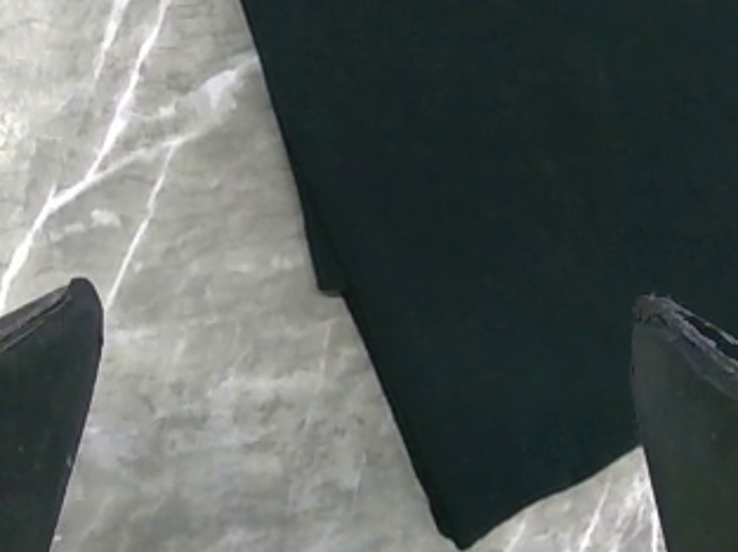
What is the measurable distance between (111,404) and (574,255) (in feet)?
0.562

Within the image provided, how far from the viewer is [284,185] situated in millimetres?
318

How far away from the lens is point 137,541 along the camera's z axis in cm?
30.1

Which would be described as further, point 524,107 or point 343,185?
point 524,107

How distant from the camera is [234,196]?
12.26 inches

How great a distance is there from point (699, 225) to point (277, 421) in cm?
18.2

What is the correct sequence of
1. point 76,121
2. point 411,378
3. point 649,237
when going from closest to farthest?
point 76,121 → point 411,378 → point 649,237

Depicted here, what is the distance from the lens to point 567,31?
34.3 centimetres

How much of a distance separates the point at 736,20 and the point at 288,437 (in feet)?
0.810

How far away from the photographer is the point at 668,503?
0.433ft

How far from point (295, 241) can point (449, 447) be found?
0.089 meters

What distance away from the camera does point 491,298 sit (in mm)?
333

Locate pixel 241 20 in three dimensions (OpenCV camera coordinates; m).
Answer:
(-0.044, -0.088, 0.312)

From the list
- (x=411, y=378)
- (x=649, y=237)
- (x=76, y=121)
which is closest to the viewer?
(x=76, y=121)

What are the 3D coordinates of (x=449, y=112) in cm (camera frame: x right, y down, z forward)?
(2.9, -5.9, 32.7)

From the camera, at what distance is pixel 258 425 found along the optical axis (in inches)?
12.43

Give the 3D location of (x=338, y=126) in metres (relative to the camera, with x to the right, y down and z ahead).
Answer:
(-0.010, -0.051, 0.311)

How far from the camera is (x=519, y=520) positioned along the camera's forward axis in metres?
0.354

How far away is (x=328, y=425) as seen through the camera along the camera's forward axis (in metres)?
0.325

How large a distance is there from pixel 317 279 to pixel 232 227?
3.5 centimetres

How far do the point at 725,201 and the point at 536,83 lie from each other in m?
0.095

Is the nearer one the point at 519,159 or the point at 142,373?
the point at 142,373

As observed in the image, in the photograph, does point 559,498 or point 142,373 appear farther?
point 559,498
